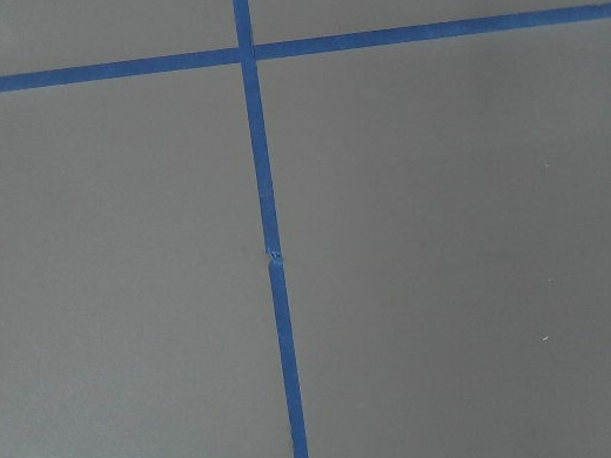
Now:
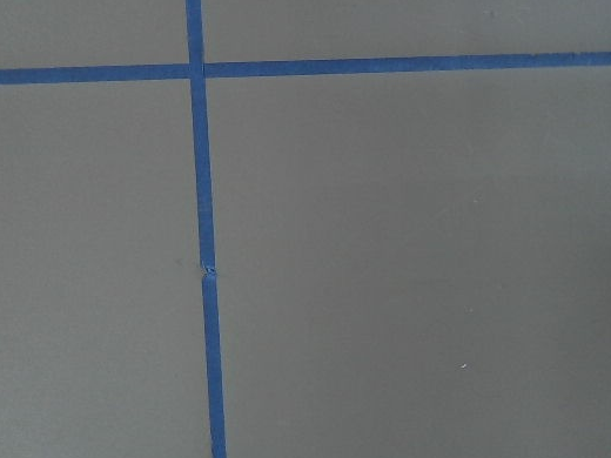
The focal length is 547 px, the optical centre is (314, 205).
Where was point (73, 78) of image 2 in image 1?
[125, 72]
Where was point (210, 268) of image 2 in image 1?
[276, 253]
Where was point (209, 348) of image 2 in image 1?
[281, 334]
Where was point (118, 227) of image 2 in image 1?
[181, 219]
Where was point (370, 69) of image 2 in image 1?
[426, 36]
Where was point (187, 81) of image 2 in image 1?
[238, 65]
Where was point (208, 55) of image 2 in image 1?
[257, 37]
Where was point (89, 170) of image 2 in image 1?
[149, 164]
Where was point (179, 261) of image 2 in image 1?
[244, 249]
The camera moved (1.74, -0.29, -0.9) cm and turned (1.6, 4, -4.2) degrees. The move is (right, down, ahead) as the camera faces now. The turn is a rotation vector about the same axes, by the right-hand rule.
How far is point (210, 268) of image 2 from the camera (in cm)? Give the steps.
Match in image 1: (276, 253)
Lens distortion: small
With the camera's turn undone = (276, 253) rotated by (-1.6, -4, 4.2) degrees = (233, 264)
Shift in x = 233 - 210 = 23 px
Pixels from centre = 233 - 314 = -81 px
Depth = (focal length · move right - pixels from centre · move ahead) / shift = (547 · 1.74 - (-81) · (-0.9)) / 23 = (951.78 - 72.9) / 23 = 878.88 / 23 = 38.2 cm
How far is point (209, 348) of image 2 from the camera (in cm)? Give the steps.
Match in image 1: (281, 334)
Lens distortion: small
With the camera's turn undone = (281, 334) rotated by (-1.6, -4, 4.2) degrees = (232, 347)
Shift in x = 232 - 209 = 23 px
Pixels from centre = 232 - 314 = -82 px
Depth = (focal length · move right - pixels from centre · move ahead) / shift = (547 · 1.74 - (-82) · (-0.9)) / 23 = (951.78 - 73.8) / 23 = 877.98 / 23 = 38.2 cm
